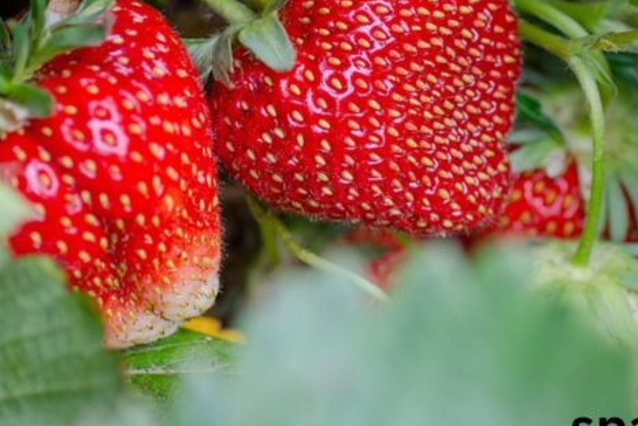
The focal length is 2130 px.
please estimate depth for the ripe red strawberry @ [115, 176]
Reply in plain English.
The range from the camera to the ripe red strawberry @ [115, 176] is 0.233 meters.
